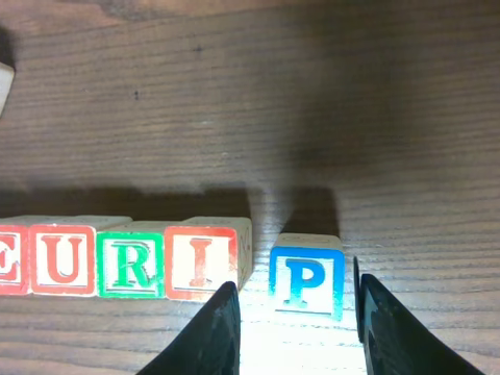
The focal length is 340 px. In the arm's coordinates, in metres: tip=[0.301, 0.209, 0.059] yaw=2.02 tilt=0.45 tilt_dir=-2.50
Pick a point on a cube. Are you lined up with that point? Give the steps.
Cube: pixel (61, 239)
Spot straight below the gripper: (300, 277)
Error right in the picture ≈ -0.101 m
Error up in the picture ≈ 0.013 m
Picture right, in the arm's axes = (cos(yaw), sin(yaw)) = (cos(2.02), sin(2.02)) = (-0.434, 0.901)
Picture up, in the arm's axes = (-sin(yaw), cos(yaw)) = (-0.901, -0.434)
Move = error right · picture right + error up · picture up = -0.101 · (-0.434, 0.901) + 0.013 · (-0.901, -0.434) = (0.032, -0.097) m
New position = tip + move = (0.301, 0.209) + (0.032, -0.097) = (0.333, 0.112) m
Length of the move = √(0.032² + (-0.097)²) = 0.102 m
Lined up (within 0.02 m)? 0.102 ≥ 0.02, so no
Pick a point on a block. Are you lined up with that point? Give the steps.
Block: pixel (307, 260)
Spot straight below the gripper: (300, 277)
Error right in the picture ≈ 0.002 m
Error up in the picture ≈ 0.007 m
Picture right, in the arm's axes = (cos(yaw), sin(yaw)) = (cos(2.02), sin(2.02)) = (-0.434, 0.901)
Picture up, in the arm's axes = (-sin(yaw), cos(yaw)) = (-0.901, -0.434)
Move = error right · picture right + error up · picture up = 0.002 · (-0.434, 0.901) + 0.007 · (-0.901, -0.434) = (-0.007, -0.001) m
New position = tip + move = (0.301, 0.209) + (-0.007, -0.001) = (0.294, 0.208) m
Length of the move = √((-0.007)² + (-0.001)²) = 0.007 m
Lined up (within 0.02 m)? 0.007 < 0.02, so yes
